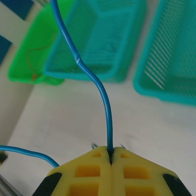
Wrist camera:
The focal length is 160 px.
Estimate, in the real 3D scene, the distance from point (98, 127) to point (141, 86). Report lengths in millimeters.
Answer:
Around 188 mm.
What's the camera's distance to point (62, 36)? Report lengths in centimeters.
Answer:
Maybe 52.1 cm.
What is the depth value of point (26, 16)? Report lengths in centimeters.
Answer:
About 69.4 cm.
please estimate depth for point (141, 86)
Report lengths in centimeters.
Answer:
29.7 cm.
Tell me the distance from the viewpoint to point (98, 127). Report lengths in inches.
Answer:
Close to 17.1 in.
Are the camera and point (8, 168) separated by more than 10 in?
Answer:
Yes.
